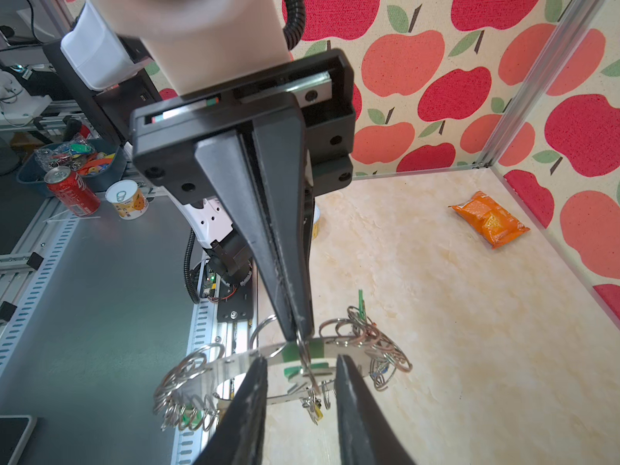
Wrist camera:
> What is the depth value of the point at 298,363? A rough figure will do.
~4 inches
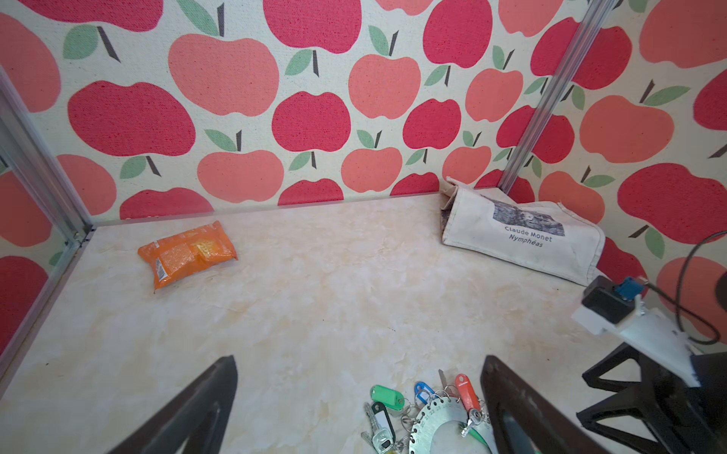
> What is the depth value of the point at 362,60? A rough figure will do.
~22 inches
